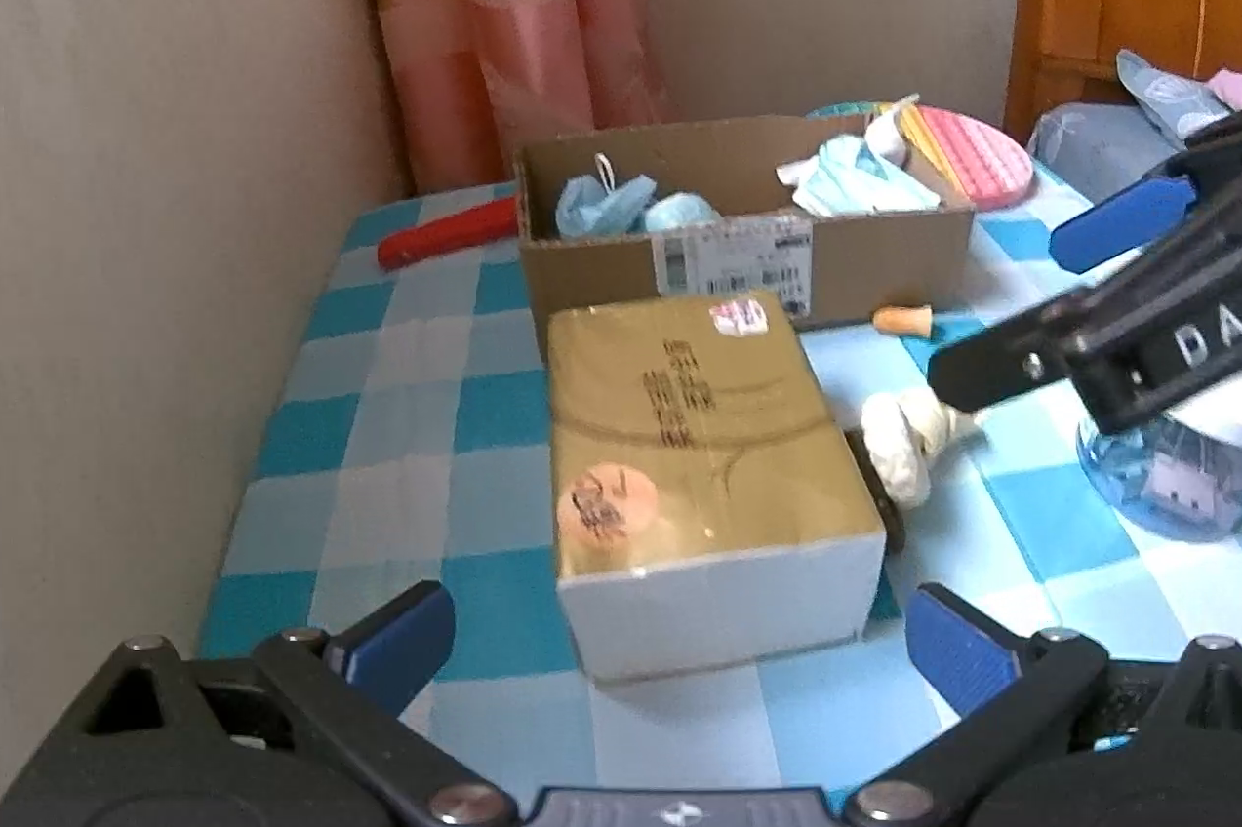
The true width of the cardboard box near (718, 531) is 0.091 meters.
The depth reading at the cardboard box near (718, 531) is 0.202 meters.
